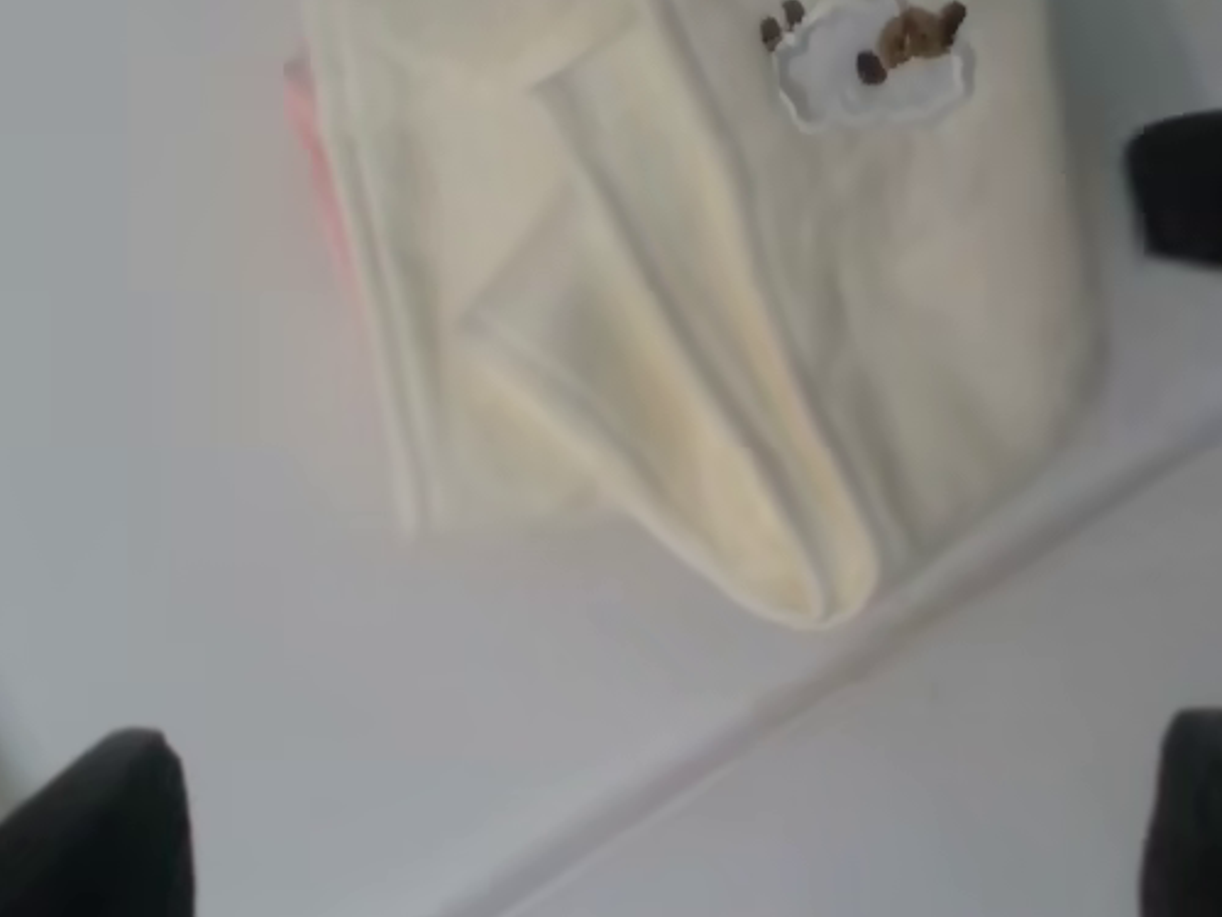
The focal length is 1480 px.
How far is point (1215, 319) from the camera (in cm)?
41.2
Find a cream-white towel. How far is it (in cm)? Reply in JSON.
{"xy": [719, 260], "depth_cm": 27.9}
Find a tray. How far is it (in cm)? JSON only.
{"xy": [111, 434], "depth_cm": 31.2}
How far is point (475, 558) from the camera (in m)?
0.336
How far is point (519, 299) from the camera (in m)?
0.276
